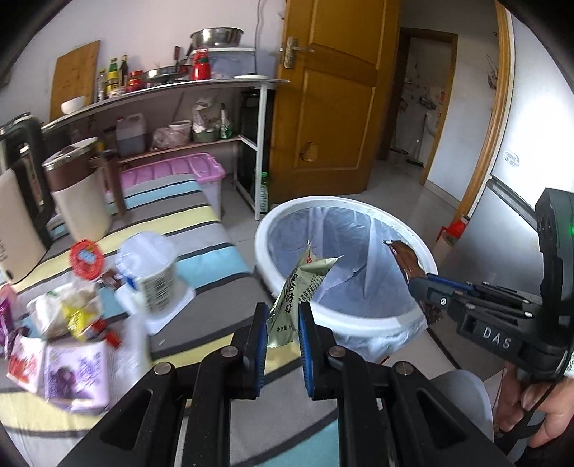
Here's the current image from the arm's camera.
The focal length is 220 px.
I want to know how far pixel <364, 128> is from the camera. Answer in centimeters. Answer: roughly 122.0 centimeters
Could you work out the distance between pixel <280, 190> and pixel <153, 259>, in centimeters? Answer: roughly 118.7 centimeters
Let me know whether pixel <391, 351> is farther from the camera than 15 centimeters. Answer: yep
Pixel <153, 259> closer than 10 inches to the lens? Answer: yep
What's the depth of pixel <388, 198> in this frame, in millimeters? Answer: roughly 1655 millimeters
